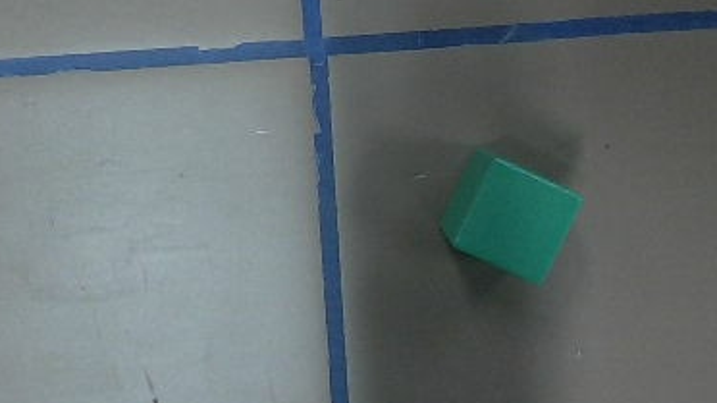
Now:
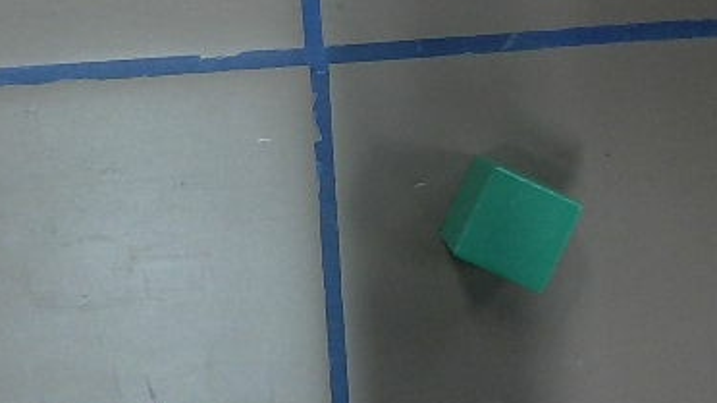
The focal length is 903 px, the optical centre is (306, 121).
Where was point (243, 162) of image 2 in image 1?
[242, 154]
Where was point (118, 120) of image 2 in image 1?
[117, 111]
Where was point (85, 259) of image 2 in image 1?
[84, 251]
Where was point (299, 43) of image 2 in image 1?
[298, 34]
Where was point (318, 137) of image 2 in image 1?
[318, 129]
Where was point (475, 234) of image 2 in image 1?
[474, 226]
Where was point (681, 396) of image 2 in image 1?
[680, 388]
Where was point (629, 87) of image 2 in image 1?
[629, 79]
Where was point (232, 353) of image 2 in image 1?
[231, 345]
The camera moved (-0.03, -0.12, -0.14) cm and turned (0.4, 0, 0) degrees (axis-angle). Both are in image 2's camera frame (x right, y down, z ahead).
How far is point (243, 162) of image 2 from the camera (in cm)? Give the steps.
In image 1: (242, 154)
Lens distortion: small
Corrected for the turn = (242, 154) rotated by (-0.4, 0, 0) degrees = (242, 160)
Shift in y = 160 - 162 = -2 px, too small to triangulate
Depth by eye ≈ 48.5 cm
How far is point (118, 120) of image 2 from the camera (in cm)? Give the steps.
In image 1: (117, 111)
Lens distortion: small
Corrected for the turn = (117, 111) rotated by (-0.4, 0, 0) degrees = (117, 117)
Shift in y = 117 - 120 = -3 px, too small to triangulate
Depth by eye ≈ 48.1 cm
